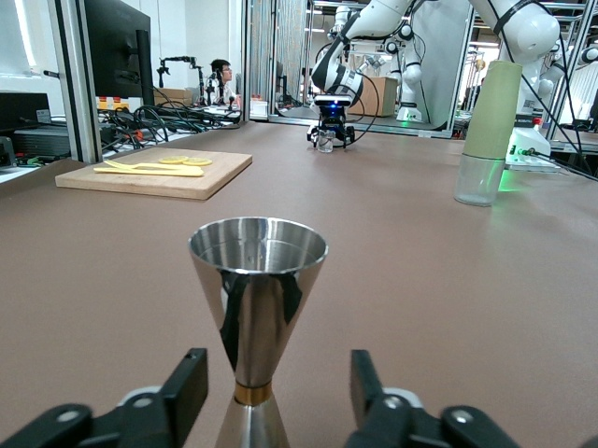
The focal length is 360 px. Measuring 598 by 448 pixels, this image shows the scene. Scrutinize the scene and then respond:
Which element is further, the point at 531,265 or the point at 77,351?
the point at 531,265

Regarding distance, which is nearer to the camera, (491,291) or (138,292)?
(138,292)

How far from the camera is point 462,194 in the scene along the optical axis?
2.134 feet

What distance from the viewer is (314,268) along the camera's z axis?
11.5cm

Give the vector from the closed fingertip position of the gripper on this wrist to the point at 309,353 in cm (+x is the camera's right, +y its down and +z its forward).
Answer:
(1.5, 2.2, 7.9)

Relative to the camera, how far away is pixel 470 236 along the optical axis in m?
0.482

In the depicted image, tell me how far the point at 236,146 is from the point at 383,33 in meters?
0.569

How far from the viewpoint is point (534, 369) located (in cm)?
24.3

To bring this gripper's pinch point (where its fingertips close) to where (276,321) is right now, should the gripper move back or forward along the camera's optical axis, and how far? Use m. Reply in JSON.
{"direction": "back", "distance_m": 0.048}

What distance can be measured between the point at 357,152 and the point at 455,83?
59.78 inches

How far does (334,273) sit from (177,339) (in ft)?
0.531

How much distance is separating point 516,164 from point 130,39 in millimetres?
1356

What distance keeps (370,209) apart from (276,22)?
2.174 meters

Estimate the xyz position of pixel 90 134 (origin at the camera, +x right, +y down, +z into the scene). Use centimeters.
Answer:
(-39.0, -17.1, 66.0)

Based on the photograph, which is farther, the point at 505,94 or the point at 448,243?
the point at 505,94

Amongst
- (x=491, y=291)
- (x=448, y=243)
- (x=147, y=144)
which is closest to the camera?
(x=491, y=291)

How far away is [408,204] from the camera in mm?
610

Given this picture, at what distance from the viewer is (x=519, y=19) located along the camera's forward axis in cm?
92.4

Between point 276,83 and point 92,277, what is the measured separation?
2256 mm

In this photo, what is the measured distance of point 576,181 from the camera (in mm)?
934

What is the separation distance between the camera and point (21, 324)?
24.8 cm

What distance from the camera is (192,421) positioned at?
0.138m

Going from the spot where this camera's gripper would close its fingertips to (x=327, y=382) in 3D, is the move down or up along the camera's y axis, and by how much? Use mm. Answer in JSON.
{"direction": "down", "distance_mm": 32}

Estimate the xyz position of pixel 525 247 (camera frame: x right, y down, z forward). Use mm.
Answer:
(285, 26, 459)

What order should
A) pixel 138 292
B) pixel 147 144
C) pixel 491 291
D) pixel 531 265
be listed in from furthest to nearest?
pixel 147 144, pixel 531 265, pixel 491 291, pixel 138 292

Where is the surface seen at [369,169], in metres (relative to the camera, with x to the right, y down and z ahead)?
(0.162, -0.141, 0.874)

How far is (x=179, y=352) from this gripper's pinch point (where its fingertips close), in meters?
0.100
